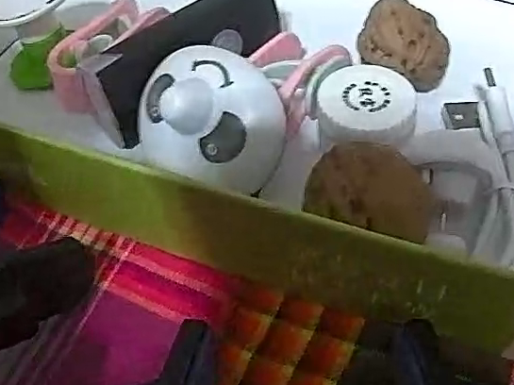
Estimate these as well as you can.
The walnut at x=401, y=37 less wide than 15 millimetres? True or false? false
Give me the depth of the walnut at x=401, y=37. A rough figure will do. about 16 centimetres
